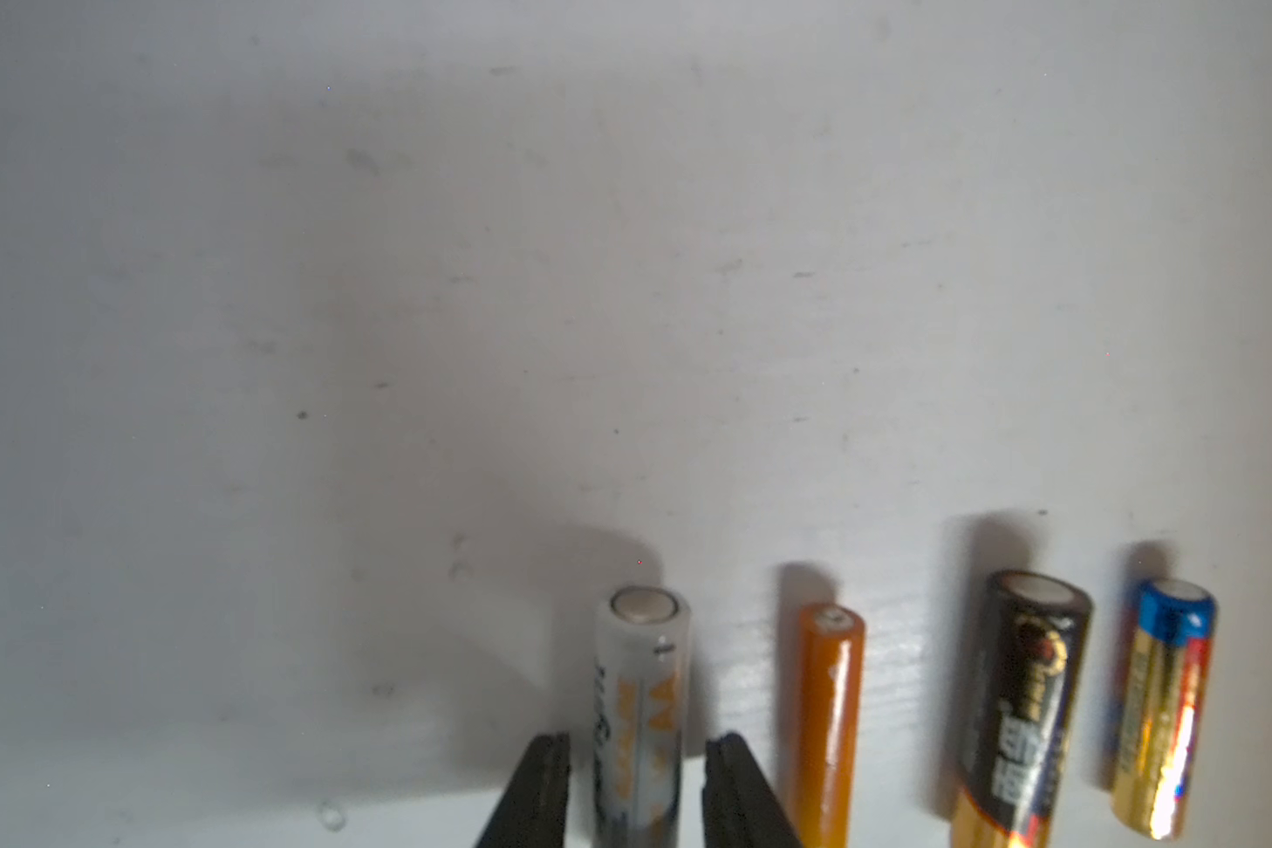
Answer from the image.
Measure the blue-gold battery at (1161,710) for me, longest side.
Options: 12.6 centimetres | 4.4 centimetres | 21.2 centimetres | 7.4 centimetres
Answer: 4.4 centimetres
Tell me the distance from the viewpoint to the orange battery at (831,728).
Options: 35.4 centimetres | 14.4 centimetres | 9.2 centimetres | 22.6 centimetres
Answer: 9.2 centimetres
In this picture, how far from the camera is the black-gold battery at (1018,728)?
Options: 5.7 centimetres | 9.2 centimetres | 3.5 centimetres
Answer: 9.2 centimetres
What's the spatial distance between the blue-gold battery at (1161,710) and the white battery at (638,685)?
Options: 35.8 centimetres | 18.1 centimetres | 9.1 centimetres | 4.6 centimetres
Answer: 9.1 centimetres
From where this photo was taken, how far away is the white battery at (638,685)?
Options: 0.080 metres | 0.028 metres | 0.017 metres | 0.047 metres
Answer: 0.080 metres
